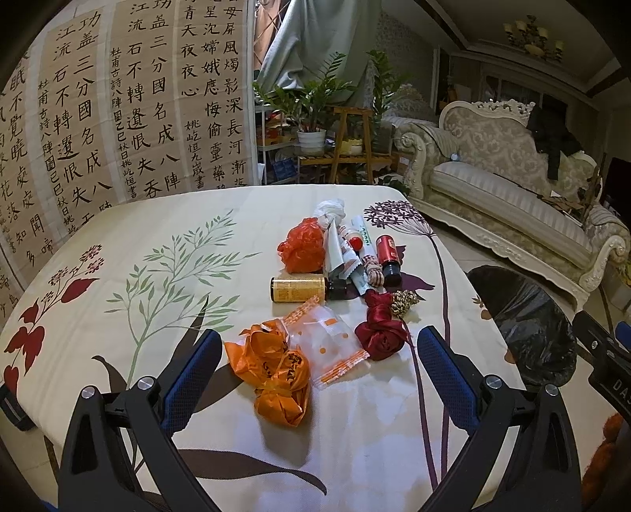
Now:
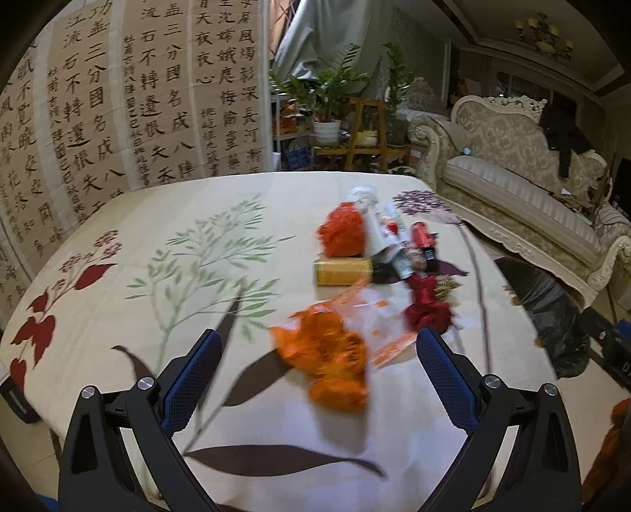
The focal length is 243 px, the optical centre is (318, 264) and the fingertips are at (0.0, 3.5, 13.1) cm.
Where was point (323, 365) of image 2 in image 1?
[265, 380]
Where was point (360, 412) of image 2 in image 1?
[303, 427]
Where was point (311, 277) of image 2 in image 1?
[270, 293]
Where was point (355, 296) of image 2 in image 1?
[308, 313]
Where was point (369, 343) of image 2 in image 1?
[316, 360]
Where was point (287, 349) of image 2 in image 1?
[237, 364]
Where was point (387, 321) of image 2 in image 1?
[336, 339]
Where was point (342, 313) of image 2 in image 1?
[291, 330]
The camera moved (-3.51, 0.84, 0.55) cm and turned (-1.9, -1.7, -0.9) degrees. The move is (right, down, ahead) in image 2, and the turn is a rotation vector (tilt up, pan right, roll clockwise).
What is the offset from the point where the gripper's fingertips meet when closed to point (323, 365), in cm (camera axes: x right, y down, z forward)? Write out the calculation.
In image 1: (265, 380)
Lens distortion: too large to triangulate
Estimated depth ≈ 14.8 cm
Right of the camera ≈ 0.3 cm
Down from the camera ≈ 6.5 cm
Offset = (right, down, depth) - fingertips = (0.3, 6.5, 14.8) - (0.0, 3.5, 13.1) = (0.3, 3.0, 1.7) cm
If I closed now, would that point be between the fingertips? no
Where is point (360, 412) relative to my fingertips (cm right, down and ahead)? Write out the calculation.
In image 1: (303, 427)
Lens distortion: too large to triangulate
Estimated depth ≈ 14.0 cm
Right of the camera ≈ 2.8 cm
Down from the camera ≈ 10.0 cm
Offset = (right, down, depth) - fingertips = (2.8, 10.0, 14.0) - (0.0, 3.5, 13.1) = (2.8, 6.5, 0.9) cm
If I closed now, would that point be between the fingertips? no
